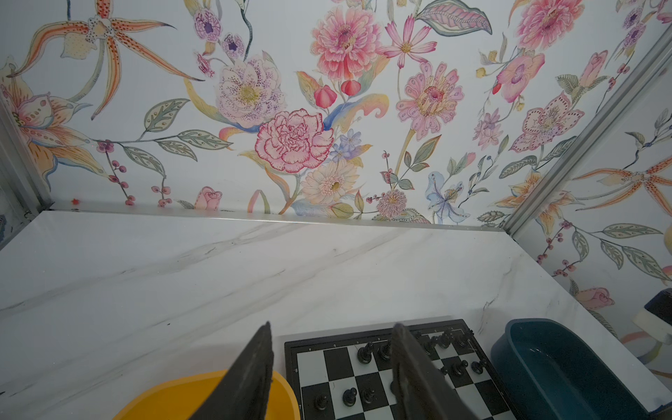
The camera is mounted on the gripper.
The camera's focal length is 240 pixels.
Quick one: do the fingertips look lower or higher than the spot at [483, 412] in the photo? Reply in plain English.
In the photo, the fingertips appear higher than the spot at [483, 412].
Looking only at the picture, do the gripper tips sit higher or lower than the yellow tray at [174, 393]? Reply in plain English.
The gripper tips are higher in the picture.
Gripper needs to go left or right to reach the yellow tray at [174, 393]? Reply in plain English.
From what I can see, left.
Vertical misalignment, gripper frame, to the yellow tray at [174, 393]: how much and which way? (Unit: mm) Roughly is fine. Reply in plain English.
It's 162 millimetres down.
